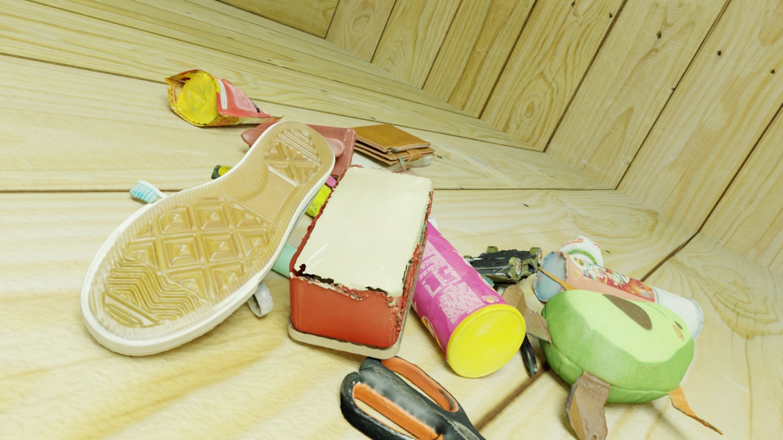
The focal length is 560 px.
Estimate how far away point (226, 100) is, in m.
0.819
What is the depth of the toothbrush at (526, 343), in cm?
58.9
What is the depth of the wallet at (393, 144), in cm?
84.2
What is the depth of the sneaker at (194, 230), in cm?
41.1
